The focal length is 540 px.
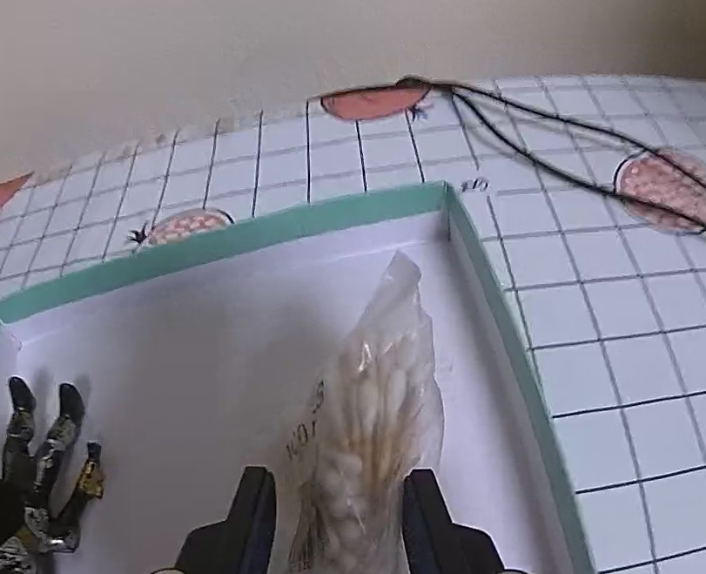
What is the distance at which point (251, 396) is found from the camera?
20.1 centimetres

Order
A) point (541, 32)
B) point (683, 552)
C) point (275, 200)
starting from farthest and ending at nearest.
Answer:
point (541, 32) → point (275, 200) → point (683, 552)

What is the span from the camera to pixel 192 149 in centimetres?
31.8

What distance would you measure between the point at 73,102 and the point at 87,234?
5.93 inches

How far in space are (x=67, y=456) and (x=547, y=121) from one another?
297 millimetres

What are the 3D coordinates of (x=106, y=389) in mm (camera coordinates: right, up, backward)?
(-107, -43, -212)

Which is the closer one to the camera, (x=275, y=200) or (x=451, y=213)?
(x=451, y=213)

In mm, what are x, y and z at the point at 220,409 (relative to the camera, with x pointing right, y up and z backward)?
(-51, -47, -199)

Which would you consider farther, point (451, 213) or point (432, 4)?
point (432, 4)

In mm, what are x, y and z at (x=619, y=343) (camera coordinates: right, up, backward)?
(106, -20, -193)

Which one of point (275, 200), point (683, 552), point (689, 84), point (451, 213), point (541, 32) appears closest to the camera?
point (683, 552)

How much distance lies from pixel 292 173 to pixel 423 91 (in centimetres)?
10.1

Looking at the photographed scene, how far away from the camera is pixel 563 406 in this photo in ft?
0.595

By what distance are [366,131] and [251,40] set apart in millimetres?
125

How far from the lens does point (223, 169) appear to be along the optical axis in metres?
0.299

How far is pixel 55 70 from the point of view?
1.123 ft

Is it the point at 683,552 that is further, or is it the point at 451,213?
the point at 451,213

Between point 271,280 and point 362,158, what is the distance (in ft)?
0.301

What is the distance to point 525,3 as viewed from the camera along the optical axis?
0.322m

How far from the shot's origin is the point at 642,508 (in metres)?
0.152

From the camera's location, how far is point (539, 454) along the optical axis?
0.507ft

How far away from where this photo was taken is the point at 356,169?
10.96 inches

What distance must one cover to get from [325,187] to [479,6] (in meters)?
0.183
